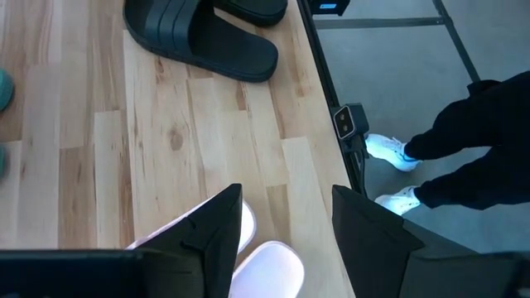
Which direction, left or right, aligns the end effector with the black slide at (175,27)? Left
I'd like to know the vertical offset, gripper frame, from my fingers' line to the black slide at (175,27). Up by 9.2 cm
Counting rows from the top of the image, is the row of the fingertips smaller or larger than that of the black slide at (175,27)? Larger
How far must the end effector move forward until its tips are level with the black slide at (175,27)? 32.6 cm
